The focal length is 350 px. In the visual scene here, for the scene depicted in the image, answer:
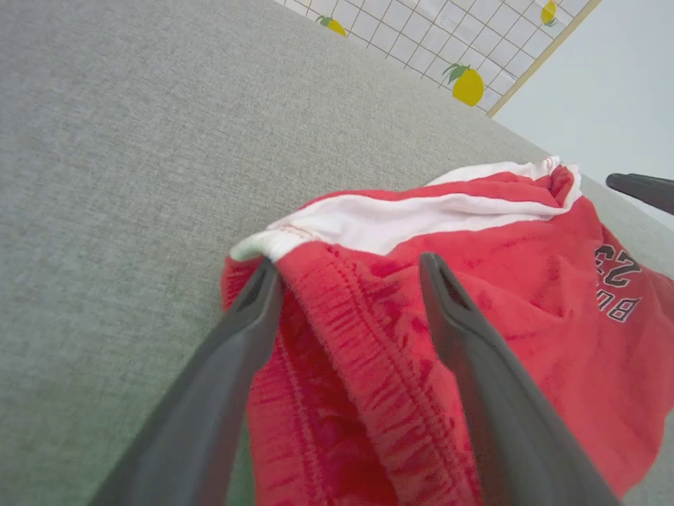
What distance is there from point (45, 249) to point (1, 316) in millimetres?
23

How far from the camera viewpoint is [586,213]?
24.4 centimetres

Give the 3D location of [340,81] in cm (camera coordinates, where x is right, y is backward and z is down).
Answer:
(0.2, -23.3, -12.0)

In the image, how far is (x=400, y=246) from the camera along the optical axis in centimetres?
15.5

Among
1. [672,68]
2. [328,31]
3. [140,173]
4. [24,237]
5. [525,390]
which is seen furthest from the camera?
[672,68]

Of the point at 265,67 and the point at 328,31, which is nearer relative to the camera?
the point at 265,67

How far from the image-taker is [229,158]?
154 mm

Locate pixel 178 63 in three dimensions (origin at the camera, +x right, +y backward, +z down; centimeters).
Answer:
(-8.2, -17.2, -9.8)

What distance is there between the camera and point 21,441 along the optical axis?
0.09 metres

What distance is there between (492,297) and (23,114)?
205 mm

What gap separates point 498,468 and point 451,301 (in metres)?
0.04

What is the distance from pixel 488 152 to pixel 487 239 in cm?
12.6

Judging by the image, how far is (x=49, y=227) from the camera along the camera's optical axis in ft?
0.36

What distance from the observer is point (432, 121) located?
10.36 inches

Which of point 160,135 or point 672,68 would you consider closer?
point 160,135

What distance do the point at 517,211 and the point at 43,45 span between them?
0.856 feet

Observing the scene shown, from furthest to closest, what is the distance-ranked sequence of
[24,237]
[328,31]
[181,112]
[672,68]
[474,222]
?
[672,68], [328,31], [474,222], [181,112], [24,237]

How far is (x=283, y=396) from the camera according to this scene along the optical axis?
0.358ft

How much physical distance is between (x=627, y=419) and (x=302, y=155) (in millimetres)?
213

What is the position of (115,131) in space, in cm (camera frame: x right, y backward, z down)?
(-9.1, -13.7, -5.0)

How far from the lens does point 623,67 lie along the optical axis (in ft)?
2.75

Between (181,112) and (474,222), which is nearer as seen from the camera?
(181,112)

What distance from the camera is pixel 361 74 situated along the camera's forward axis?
10.01 inches
